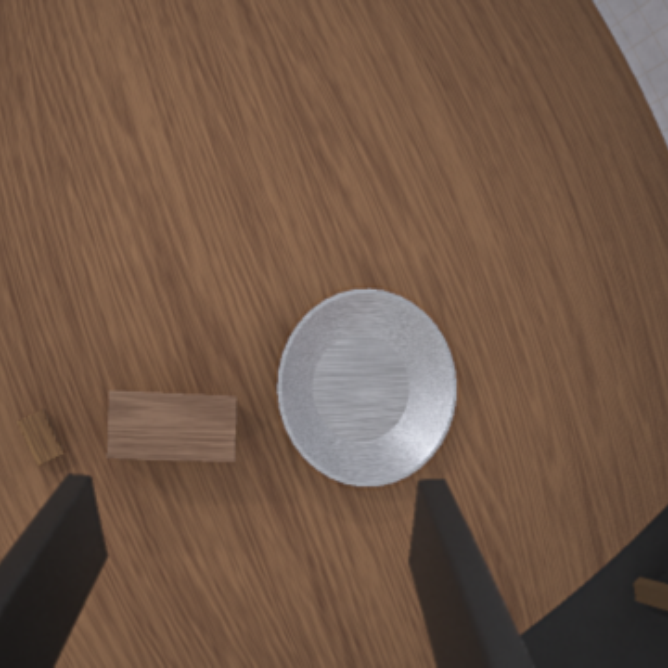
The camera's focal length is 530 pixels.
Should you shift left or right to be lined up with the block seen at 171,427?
Left, judging by the image.
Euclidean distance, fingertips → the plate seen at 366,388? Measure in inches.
roughly 12.1 inches
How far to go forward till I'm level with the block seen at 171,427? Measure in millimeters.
Something like 197 millimeters.
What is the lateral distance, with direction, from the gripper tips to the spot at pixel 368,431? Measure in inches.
Probably 2.5 inches right.
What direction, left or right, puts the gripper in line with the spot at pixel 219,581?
Left, as far as I can tell.
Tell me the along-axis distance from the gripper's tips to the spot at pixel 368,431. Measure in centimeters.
27.9 centimeters from the fingertips.
